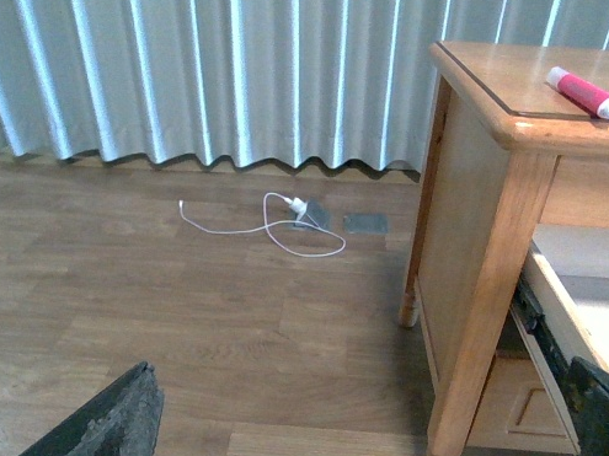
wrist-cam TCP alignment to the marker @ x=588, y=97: 8.1 inches right and 0.2 inches up
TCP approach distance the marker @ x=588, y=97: 12.4 inches
